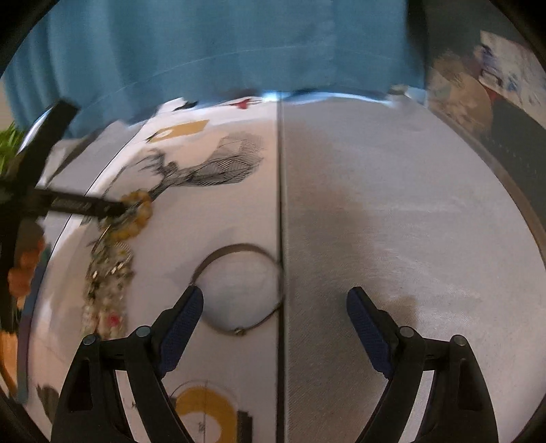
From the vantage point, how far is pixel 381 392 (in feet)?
0.273

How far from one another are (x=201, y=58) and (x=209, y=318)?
1.434 feet

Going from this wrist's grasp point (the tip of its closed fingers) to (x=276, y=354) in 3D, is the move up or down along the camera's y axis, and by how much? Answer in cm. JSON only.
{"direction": "down", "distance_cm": 3.5}

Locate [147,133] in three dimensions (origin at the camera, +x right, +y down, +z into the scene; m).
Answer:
(-0.267, -0.206, 0.350)

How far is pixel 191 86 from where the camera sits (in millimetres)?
343

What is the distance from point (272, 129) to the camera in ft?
0.907

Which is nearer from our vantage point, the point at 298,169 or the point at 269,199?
the point at 269,199

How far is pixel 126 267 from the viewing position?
0.492 ft

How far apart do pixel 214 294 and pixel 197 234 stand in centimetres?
5.6

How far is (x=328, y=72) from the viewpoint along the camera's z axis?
0.308 m

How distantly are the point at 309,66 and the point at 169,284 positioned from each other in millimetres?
402

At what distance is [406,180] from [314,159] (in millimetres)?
107

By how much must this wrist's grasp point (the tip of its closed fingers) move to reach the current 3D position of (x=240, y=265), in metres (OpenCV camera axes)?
(-0.024, -0.012, 0.017)

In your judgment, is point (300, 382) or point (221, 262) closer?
point (300, 382)

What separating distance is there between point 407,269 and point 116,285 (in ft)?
0.766

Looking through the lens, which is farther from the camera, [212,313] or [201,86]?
[201,86]

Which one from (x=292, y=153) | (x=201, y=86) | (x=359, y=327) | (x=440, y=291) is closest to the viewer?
(x=359, y=327)

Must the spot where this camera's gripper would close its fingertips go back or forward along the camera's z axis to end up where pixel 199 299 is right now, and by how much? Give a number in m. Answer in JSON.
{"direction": "back", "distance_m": 0.023}

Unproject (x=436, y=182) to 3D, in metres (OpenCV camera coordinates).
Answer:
(0.190, -0.056, 0.186)

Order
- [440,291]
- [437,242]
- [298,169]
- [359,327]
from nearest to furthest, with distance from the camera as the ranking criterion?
1. [359,327]
2. [440,291]
3. [437,242]
4. [298,169]

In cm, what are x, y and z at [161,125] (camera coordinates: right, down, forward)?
(-23.9, -22.5, 36.2)

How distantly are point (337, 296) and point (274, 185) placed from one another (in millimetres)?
118

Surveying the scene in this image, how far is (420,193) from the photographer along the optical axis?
17.7 cm

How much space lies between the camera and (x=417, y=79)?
1.066 feet

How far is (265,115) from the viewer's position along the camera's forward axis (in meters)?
0.316

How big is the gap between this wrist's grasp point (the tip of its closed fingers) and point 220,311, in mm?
39

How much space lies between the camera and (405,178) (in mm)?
193
